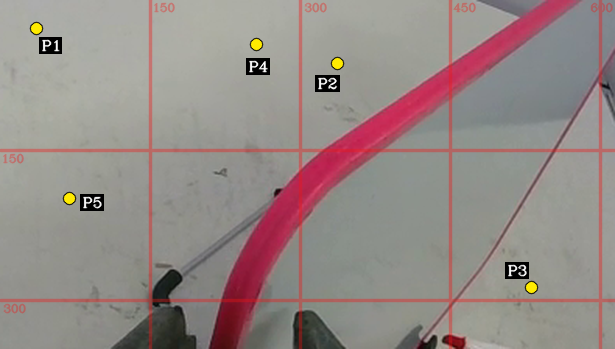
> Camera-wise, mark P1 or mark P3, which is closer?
mark P1
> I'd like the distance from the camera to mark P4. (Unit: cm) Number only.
57.1
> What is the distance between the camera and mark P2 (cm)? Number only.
62.7
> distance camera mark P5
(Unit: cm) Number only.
40.2
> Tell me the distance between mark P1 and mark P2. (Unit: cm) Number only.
27.4
